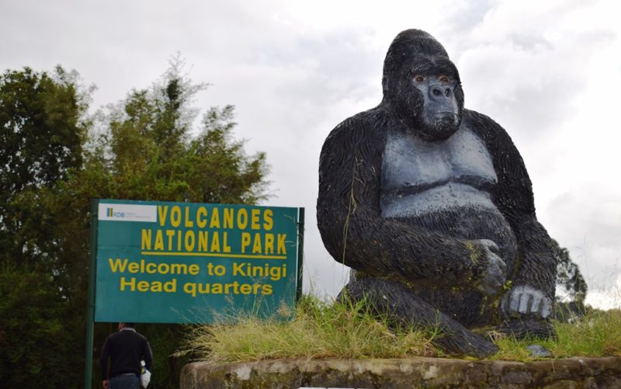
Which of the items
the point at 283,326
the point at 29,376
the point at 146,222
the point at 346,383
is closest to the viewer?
the point at 346,383

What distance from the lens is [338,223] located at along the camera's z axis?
166 inches

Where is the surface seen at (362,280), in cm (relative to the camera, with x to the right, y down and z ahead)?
(27, 44, 419)

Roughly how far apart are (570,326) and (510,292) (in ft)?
1.37

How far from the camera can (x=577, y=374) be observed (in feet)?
12.5

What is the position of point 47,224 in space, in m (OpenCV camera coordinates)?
(-6.06, 0.70, 19.11)

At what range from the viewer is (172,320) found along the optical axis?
35.3 feet

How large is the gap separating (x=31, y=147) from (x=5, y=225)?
6.75 feet

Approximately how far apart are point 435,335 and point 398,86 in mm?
1392

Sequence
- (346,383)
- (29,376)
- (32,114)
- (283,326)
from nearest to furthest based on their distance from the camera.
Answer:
(346,383)
(283,326)
(29,376)
(32,114)

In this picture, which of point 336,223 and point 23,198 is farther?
point 23,198

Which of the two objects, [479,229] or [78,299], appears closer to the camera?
[479,229]

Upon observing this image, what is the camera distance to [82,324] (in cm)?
1752

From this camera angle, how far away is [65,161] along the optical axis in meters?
20.8

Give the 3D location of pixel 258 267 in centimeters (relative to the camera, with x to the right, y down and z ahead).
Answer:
(-68, 96, 1089)

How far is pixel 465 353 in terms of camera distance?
3.86m

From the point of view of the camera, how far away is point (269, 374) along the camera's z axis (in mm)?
3812

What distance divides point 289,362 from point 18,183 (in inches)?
720

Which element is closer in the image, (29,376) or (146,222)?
(146,222)

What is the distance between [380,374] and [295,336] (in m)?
0.53

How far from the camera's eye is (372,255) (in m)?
4.12

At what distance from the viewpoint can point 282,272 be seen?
1096cm

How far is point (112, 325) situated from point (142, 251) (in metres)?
6.63
